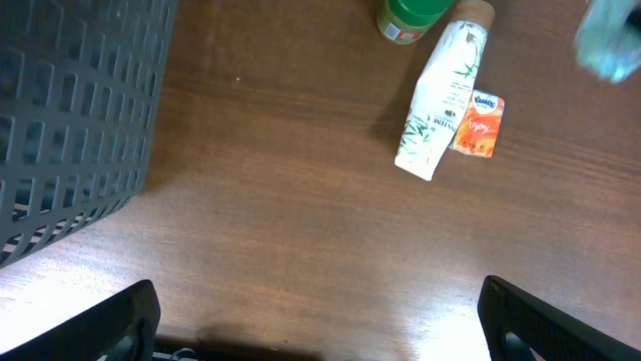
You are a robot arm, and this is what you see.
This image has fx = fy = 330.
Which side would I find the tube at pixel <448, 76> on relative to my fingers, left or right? right
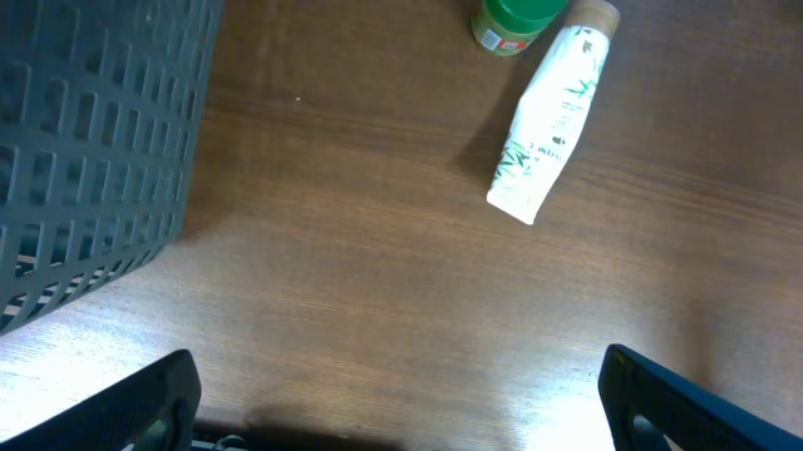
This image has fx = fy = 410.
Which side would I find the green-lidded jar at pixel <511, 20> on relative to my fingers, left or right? right
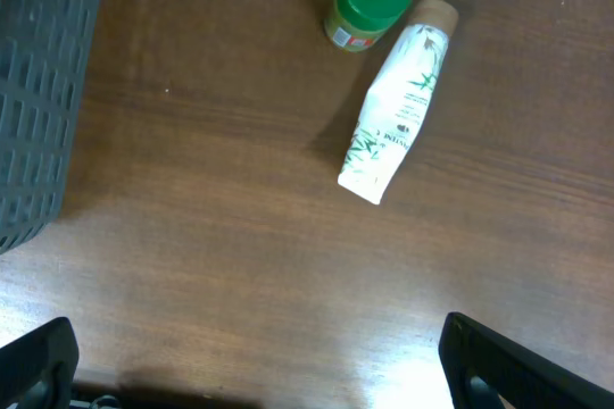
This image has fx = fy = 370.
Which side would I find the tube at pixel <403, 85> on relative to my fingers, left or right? right
